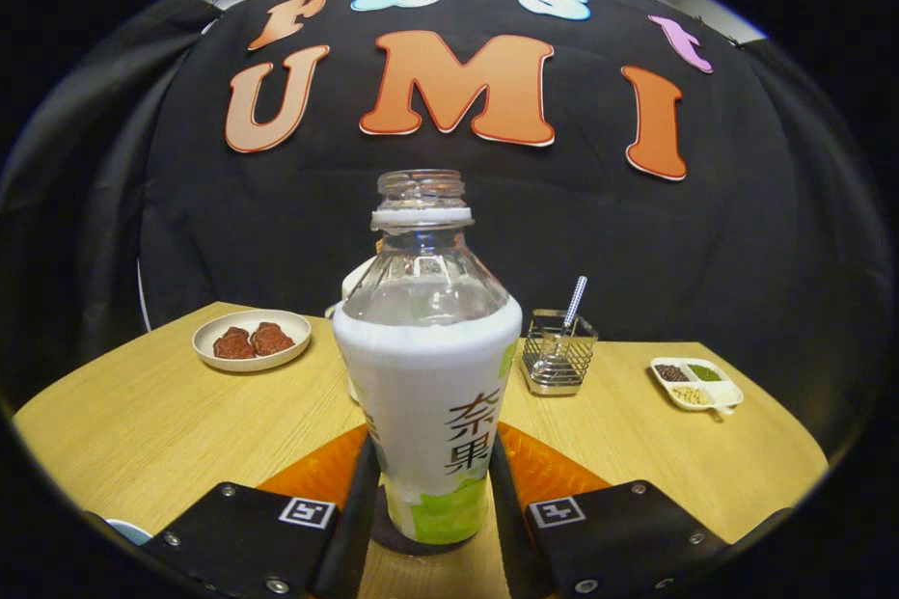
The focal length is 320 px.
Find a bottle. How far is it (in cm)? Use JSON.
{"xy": [430, 314], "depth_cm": 8.3}
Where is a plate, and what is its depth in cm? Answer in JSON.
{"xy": [297, 329], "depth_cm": 44.6}
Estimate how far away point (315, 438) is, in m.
0.250
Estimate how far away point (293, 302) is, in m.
0.628
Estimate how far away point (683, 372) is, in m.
0.357
